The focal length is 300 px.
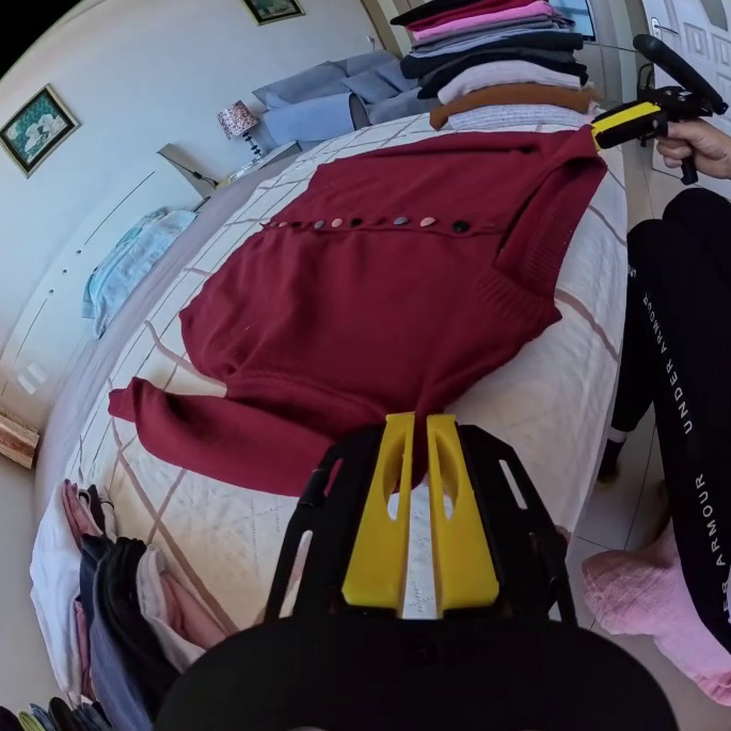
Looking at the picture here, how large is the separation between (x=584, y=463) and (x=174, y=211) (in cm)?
229.8

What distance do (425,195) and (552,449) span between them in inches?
15.22

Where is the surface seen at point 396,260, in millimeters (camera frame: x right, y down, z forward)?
(33, -122, 343)

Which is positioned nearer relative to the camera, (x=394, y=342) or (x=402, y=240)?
(x=394, y=342)

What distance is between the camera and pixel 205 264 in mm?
787

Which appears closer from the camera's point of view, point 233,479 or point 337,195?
point 233,479

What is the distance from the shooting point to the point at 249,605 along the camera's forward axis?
0.640ft

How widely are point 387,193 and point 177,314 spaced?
0.541 metres

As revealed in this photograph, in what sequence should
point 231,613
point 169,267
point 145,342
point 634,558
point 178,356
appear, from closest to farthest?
point 231,613
point 634,558
point 178,356
point 145,342
point 169,267

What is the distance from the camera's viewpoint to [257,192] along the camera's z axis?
1028 millimetres

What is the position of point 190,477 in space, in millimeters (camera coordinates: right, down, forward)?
(-216, 125, 316)

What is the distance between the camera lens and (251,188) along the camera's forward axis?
1.193 meters

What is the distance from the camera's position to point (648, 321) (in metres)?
0.309

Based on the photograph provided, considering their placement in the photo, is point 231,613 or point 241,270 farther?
point 241,270

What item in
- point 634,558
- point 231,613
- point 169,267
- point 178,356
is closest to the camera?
point 231,613

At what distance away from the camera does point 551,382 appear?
0.707ft

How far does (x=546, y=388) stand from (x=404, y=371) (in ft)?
0.396

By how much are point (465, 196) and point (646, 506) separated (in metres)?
0.855

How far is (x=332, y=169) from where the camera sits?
2.204 feet

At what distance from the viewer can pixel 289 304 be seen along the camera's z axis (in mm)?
357

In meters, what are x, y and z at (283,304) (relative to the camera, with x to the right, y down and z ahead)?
(-0.102, -0.077, 0.370)

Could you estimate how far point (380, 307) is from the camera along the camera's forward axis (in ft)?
1.018

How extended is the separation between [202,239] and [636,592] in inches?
60.61
